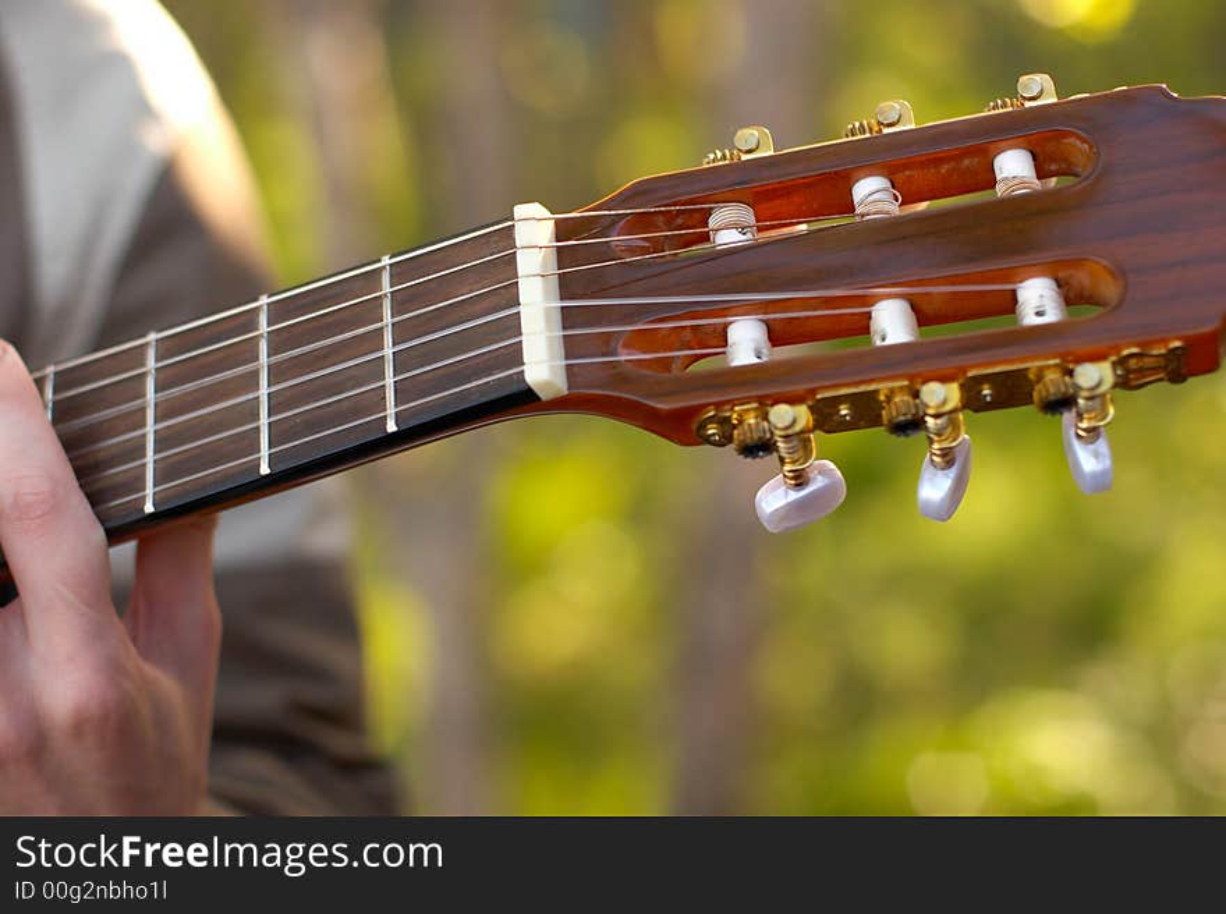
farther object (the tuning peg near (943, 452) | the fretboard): fretboard
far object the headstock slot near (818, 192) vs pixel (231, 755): pixel (231, 755)
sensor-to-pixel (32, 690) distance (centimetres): 54.6
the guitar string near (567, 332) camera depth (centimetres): 50.0
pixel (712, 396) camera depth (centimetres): 47.8
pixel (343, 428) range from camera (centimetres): 52.1
